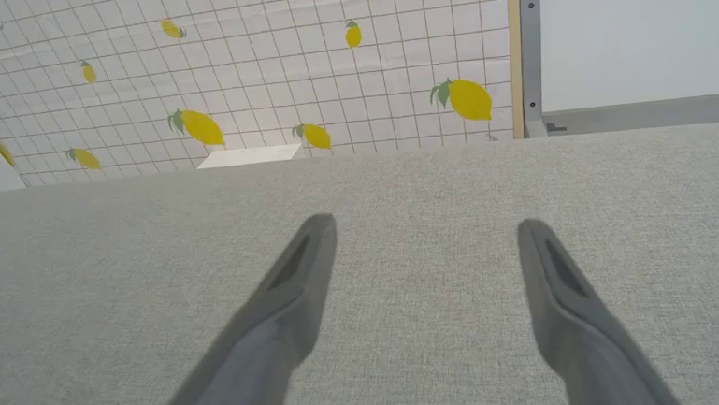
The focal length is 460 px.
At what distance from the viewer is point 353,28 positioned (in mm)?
861

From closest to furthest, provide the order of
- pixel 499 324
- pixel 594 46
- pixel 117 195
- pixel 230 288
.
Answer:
pixel 499 324 → pixel 230 288 → pixel 117 195 → pixel 594 46

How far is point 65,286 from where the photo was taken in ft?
1.159

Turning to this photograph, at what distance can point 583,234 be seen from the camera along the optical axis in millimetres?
275

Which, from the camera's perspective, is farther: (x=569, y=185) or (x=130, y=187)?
(x=130, y=187)

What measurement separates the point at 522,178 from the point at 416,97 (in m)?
0.598

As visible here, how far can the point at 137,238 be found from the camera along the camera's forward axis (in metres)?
0.393

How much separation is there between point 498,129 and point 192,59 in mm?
641

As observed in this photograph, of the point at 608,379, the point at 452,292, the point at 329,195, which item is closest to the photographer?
the point at 608,379

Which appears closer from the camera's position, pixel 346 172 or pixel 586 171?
pixel 586 171

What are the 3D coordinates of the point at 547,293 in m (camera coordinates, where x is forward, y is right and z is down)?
(0.086, 0.036, 0.018)

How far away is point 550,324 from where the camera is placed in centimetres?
8.4

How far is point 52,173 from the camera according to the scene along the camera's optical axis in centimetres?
124.7

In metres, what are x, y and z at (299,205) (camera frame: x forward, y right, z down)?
(0.382, -0.047, 0.002)

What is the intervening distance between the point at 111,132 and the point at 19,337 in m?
0.920

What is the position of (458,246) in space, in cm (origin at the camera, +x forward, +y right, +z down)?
(29.3, 6.5, 2.9)

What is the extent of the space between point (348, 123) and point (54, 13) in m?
0.631

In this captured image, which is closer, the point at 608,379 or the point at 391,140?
the point at 608,379

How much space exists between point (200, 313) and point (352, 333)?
0.332ft

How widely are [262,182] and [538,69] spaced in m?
0.770

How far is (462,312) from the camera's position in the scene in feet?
0.811

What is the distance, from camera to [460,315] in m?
0.246

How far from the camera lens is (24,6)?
98.1 centimetres
